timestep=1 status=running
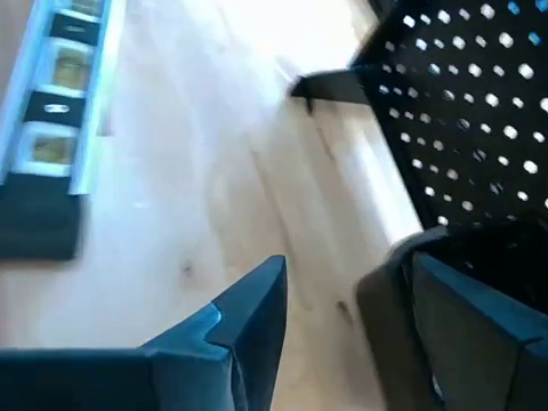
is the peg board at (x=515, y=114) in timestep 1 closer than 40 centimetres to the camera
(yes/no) yes
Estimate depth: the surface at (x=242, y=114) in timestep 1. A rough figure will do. 28 centimetres
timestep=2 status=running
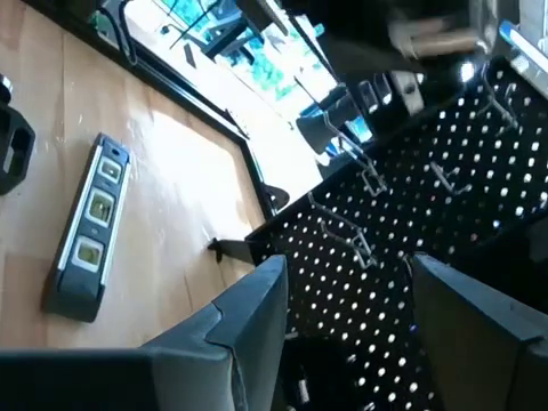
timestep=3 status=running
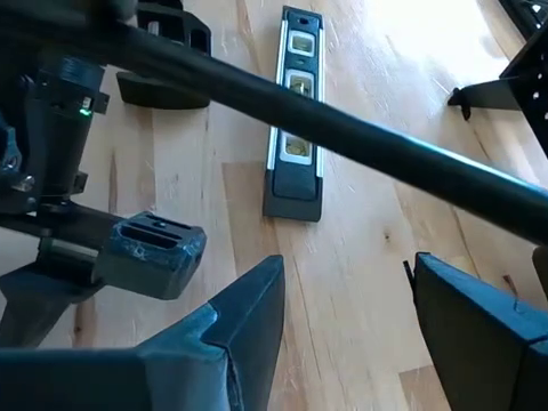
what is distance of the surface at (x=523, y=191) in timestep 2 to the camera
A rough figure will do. 34 centimetres
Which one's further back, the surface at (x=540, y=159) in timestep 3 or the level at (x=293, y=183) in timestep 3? the surface at (x=540, y=159) in timestep 3
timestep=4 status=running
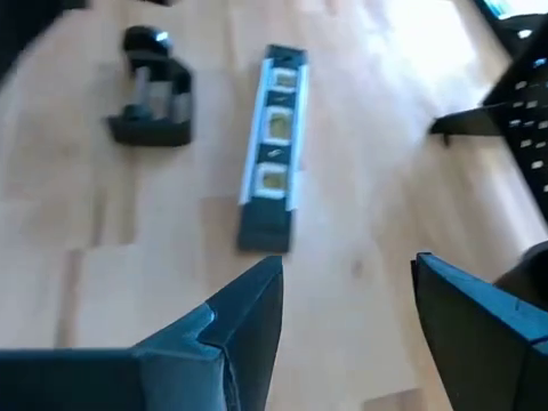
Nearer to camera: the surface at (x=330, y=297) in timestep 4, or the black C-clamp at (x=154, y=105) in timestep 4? the surface at (x=330, y=297) in timestep 4
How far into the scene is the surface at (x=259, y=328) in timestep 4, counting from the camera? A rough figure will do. 8 centimetres
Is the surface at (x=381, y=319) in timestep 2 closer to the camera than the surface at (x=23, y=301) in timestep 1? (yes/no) no
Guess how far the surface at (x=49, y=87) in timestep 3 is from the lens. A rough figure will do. 15 centimetres
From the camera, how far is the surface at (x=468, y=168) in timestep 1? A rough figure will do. 24 centimetres
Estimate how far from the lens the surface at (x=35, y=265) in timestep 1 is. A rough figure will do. 19 centimetres
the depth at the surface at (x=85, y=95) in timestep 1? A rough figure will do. 22 centimetres
